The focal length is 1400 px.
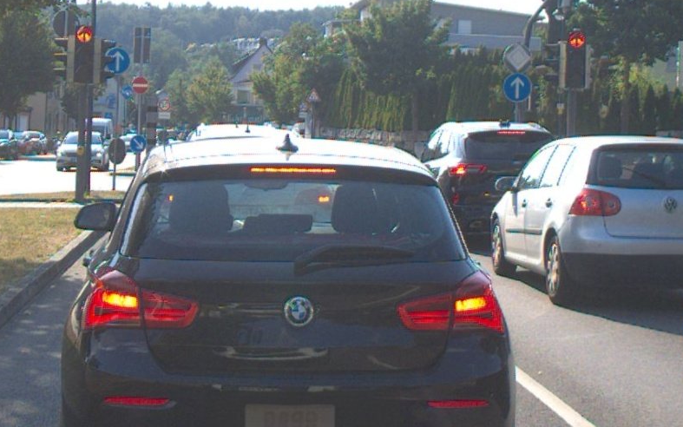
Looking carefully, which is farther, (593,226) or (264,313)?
(593,226)

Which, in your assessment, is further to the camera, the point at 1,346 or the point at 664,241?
the point at 664,241

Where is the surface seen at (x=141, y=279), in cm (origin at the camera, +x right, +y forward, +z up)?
(-71, 497, -23)

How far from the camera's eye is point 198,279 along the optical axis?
193 inches

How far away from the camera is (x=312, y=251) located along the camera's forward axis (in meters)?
5.00

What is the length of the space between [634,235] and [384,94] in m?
50.4

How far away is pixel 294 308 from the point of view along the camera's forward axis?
489 centimetres

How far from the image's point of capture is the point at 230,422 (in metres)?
4.80

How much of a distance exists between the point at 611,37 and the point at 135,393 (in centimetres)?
5045

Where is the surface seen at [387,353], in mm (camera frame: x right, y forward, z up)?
(158, 4958, -465)

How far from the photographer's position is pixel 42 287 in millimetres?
12770

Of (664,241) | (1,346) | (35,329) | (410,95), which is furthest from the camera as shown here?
(410,95)

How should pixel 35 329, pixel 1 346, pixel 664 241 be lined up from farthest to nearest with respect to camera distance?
pixel 664 241 → pixel 35 329 → pixel 1 346

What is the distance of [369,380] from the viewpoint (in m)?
4.92

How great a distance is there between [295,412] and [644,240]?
793 cm

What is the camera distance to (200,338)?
4.87 m

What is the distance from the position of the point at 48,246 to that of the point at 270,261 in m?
11.7

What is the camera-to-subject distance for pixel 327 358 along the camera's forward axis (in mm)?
4885

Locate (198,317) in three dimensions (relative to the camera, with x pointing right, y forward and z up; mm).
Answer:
(-504, 4937, -347)

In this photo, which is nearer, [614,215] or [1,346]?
[1,346]

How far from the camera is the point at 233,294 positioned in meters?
4.87

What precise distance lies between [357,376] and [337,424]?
0.67 feet

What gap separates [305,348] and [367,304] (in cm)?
26
